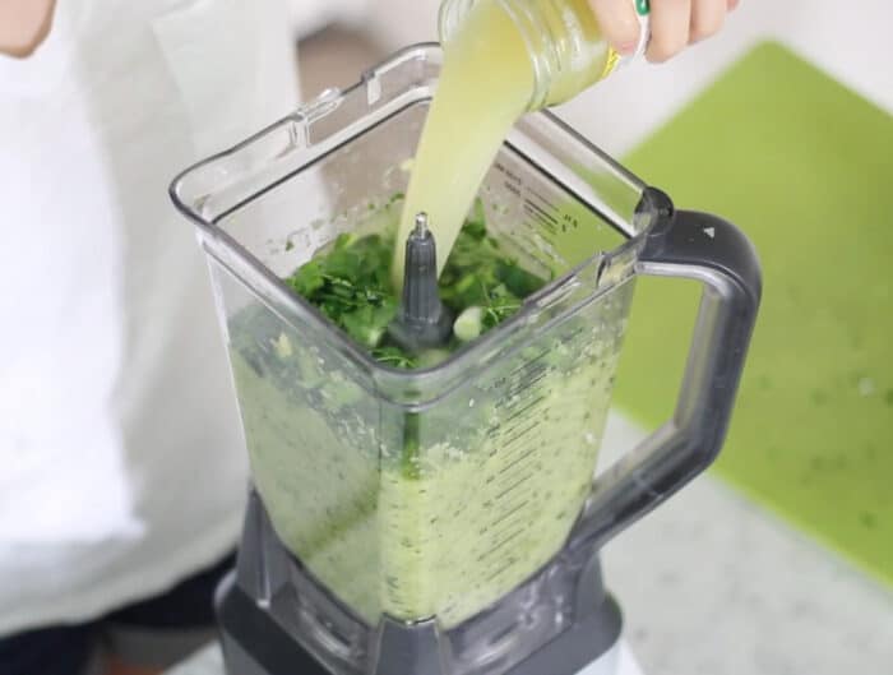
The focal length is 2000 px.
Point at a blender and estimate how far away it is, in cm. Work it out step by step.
Pixel: (462, 433)
Edges: (421, 673), (436, 50)
Size in the image = √((436 - 421)² + (673 - 50)²) = 623 px
Actual size ≈ 27.9 cm
Distance = focal length · actual size / size in the image = 2000 · 27.9 / 623 = 89.6 cm
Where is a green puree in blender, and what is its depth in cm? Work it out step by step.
Pixel: (436, 459)
Edges: (230, 322), (570, 525)
Size in the image = √((570 - 230)² + (525 - 322)²) = 396 px
Actual size ≈ 17.4 cm
Distance = focal length · actual size / size in the image = 2000 · 17.4 / 396 = 87.9 cm
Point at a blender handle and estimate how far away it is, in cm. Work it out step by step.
Pixel: (702, 369)
Edges: (600, 545), (725, 221)
Size in the image = √((725 - 600)² + (545 - 221)²) = 347 px
Actual size ≈ 15.8 cm
Distance = focal length · actual size / size in the image = 2000 · 15.8 / 347 = 91.1 cm
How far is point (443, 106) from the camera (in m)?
0.846
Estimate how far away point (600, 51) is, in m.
0.828
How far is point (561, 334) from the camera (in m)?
0.847
